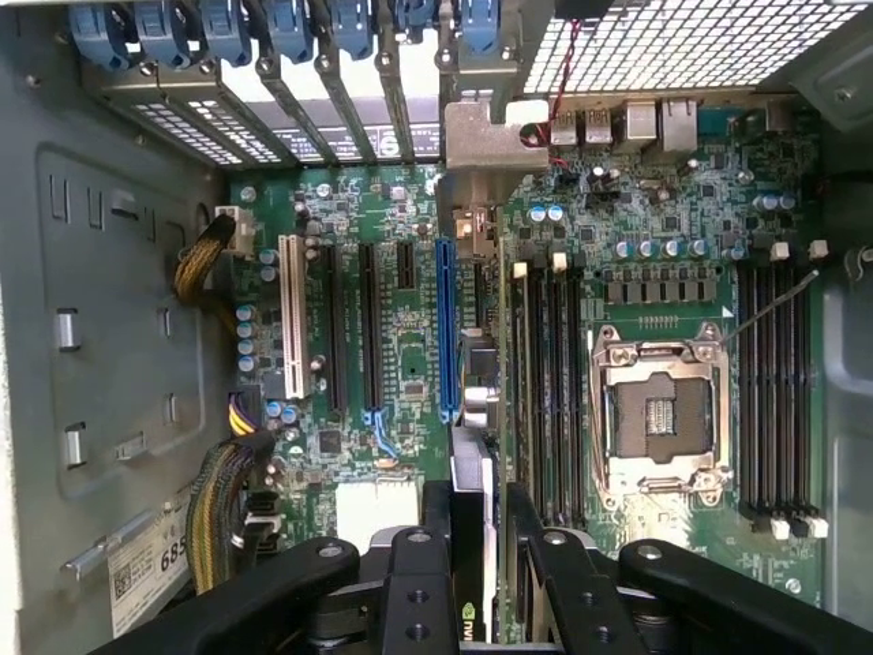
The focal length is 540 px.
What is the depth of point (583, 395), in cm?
29.2
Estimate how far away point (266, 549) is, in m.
0.29
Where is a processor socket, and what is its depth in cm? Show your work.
Location: (655, 411)
Opposite edges: (659, 341), (662, 491)
Apparent span = sqrt((662 - 659)^2 + (491 - 341)^2) = 150 px
Physical span ≈ 8.2 cm
Depth = focal length * physical span / apparent span = 540 * 8.2 / 150 = 29.5 cm
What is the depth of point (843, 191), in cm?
27.3
